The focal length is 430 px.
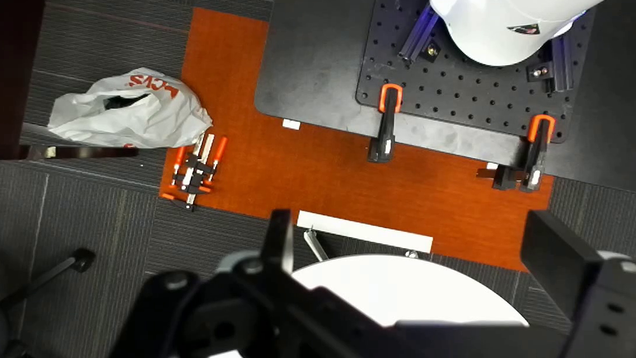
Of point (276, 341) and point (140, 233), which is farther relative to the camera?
point (140, 233)

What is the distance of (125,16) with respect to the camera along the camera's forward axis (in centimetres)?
134.0

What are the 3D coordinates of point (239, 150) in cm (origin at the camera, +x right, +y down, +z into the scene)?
(-24.9, -9.2, 136.2)

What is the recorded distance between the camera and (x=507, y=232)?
1.37 meters

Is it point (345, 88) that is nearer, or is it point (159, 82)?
point (345, 88)

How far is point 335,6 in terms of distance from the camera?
1.999 ft

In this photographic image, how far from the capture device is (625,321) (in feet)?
0.28

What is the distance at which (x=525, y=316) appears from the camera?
54.15 inches

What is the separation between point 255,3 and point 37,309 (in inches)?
46.41

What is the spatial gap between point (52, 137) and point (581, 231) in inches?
67.27

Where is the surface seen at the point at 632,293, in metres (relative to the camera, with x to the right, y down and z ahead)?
(0.072, 0.026, 0.098)

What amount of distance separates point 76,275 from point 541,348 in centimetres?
152.9

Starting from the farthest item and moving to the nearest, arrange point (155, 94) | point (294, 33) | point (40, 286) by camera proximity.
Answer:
point (40, 286) → point (155, 94) → point (294, 33)

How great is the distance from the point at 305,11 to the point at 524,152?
14.77 inches

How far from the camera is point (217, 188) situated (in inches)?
53.89

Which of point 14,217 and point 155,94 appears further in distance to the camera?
point 14,217

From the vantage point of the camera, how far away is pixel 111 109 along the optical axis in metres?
1.09

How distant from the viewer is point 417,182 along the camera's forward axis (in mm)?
1373

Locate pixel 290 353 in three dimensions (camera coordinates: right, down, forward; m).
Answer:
(-0.006, 0.039, 0.096)

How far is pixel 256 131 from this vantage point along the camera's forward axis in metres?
1.36

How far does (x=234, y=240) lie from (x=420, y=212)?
1.984 feet

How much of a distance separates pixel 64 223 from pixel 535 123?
4.435 ft

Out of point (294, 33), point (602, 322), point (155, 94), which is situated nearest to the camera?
point (602, 322)
